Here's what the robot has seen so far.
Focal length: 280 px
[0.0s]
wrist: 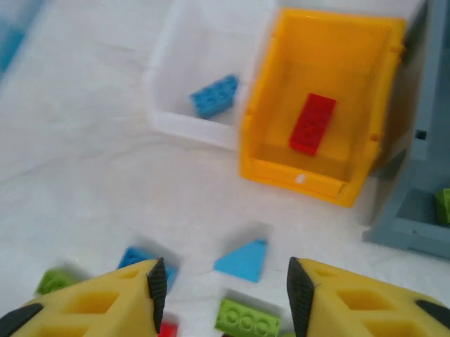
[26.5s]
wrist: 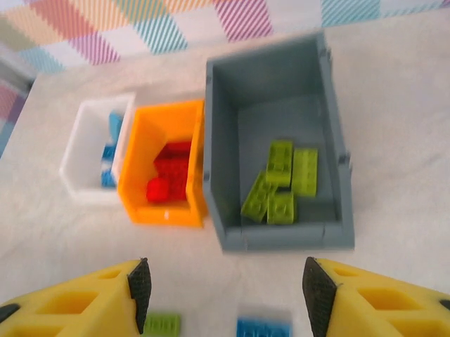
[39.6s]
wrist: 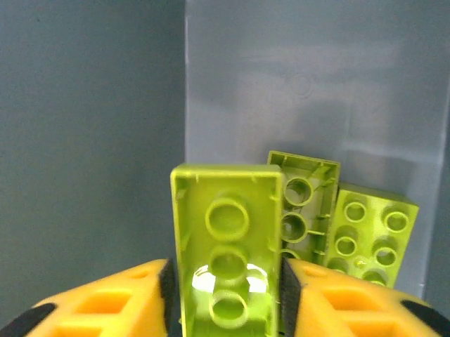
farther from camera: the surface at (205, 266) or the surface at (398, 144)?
The surface at (398, 144).
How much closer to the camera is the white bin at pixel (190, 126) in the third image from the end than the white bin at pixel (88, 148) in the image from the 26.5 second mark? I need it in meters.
0.168 metres.
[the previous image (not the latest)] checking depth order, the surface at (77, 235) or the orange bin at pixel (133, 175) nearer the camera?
The orange bin at pixel (133, 175).
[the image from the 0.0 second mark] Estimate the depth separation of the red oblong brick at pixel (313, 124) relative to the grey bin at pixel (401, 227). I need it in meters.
0.083 metres.
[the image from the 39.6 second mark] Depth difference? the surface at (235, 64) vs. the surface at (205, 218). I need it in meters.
0.060 metres.
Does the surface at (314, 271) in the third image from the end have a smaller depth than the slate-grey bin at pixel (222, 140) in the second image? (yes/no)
Yes.
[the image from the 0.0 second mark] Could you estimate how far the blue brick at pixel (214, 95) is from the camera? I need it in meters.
0.344 metres.
